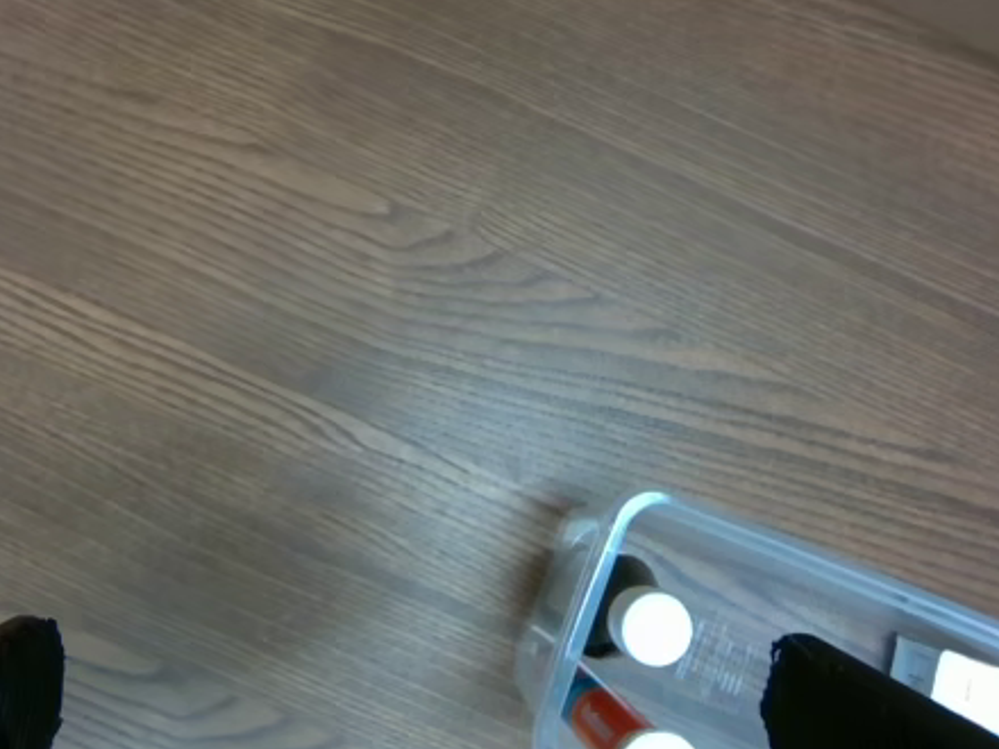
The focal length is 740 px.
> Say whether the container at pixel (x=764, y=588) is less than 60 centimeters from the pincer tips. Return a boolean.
true
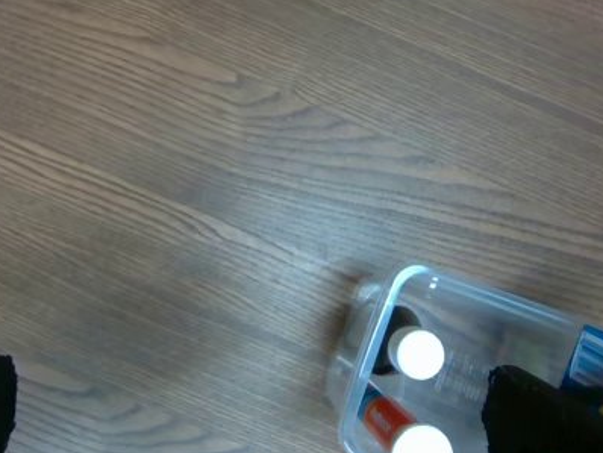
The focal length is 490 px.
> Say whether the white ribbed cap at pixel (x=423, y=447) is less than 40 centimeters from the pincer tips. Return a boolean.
true
